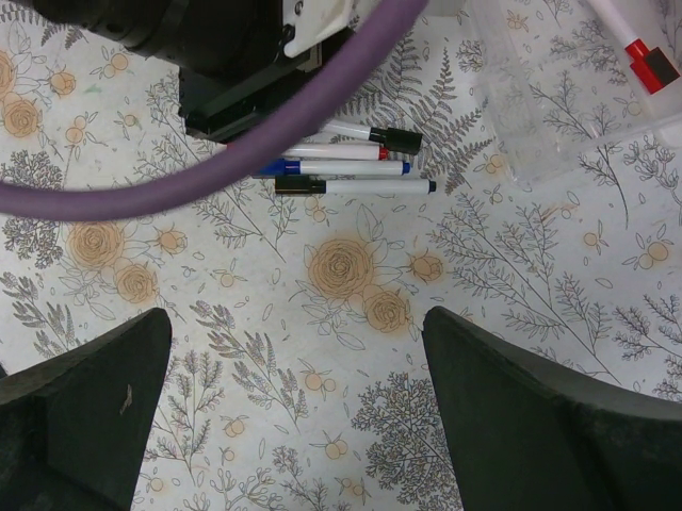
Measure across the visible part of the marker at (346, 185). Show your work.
Actual size: about 10.4 cm
Opposite edges: (275, 185), (436, 185)
Apparent size = 436 - 275 = 161 px
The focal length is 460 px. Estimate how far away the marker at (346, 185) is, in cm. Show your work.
Depth = focal length * actual size / apparent size = 460 * 10.4 / 161 = 29.7 cm
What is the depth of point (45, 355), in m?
0.322
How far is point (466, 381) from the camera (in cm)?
11.1
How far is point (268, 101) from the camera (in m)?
0.218
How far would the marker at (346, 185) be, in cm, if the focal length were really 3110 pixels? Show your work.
Depth = focal length * actual size / apparent size = 3110 * 10.4 / 161 = 200.9 cm
